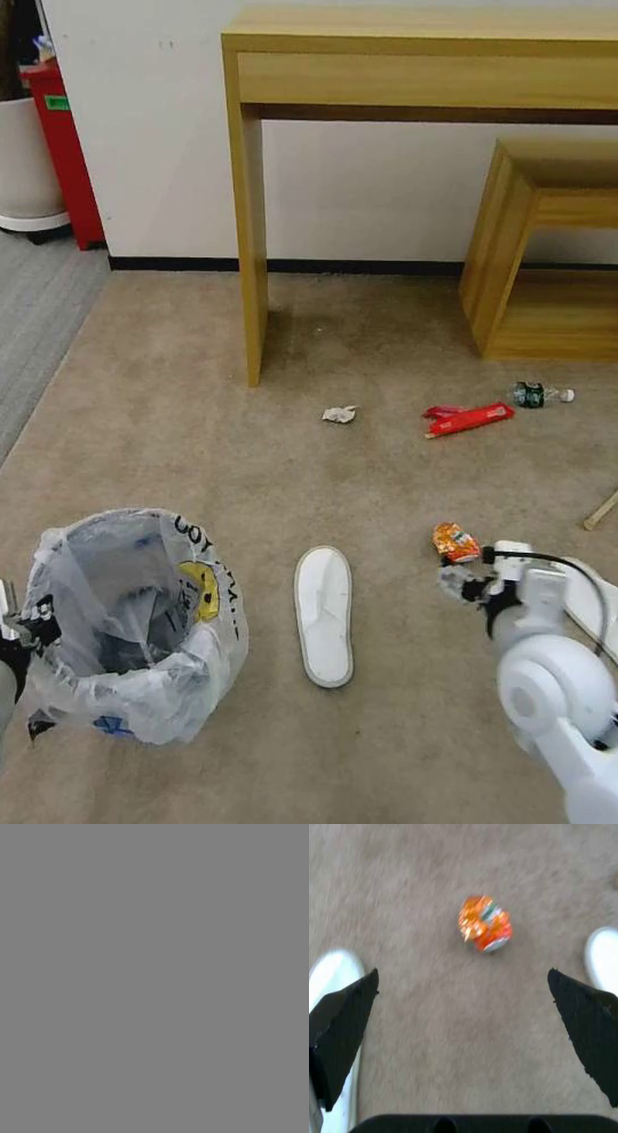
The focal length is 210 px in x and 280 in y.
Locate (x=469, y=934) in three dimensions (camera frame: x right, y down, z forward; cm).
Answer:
(0.9, -5.5, 34.8)

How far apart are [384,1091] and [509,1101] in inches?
7.00

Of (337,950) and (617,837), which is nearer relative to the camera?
(337,950)

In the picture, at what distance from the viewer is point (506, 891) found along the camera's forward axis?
0.410 m

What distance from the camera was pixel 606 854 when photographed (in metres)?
0.451

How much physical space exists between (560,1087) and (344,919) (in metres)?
0.419

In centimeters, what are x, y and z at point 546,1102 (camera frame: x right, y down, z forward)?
(11.6, 13.1, 30.0)

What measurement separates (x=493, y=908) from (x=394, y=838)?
261 mm

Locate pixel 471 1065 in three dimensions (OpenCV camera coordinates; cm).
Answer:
(1.1, 9.6, 30.8)

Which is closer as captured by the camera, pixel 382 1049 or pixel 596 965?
pixel 382 1049

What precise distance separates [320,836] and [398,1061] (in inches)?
16.32

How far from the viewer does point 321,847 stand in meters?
0.423

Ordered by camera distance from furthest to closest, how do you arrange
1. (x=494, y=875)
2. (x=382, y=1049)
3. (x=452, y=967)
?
(x=494, y=875)
(x=452, y=967)
(x=382, y=1049)

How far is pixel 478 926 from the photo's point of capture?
1.125ft

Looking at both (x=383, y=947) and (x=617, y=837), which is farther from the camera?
(x=617, y=837)

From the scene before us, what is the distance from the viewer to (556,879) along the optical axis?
0.424 metres

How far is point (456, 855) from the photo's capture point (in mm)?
432

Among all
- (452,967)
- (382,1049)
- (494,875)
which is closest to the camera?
(382,1049)

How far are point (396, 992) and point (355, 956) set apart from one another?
0.266 feet

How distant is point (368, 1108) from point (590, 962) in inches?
15.34

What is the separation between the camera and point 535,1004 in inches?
13.51

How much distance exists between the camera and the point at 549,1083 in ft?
1.011

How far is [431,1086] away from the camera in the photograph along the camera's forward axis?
0.296 meters
